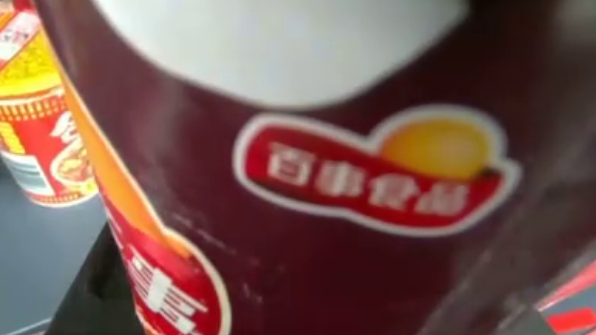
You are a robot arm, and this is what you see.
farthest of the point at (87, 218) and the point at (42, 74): point at (87, 218)
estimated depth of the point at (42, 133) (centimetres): 27
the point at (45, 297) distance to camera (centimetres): 29
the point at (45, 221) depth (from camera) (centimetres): 32
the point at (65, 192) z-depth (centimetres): 32
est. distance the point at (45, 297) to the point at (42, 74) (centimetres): 13
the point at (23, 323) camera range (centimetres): 27
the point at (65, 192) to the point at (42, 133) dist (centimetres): 6
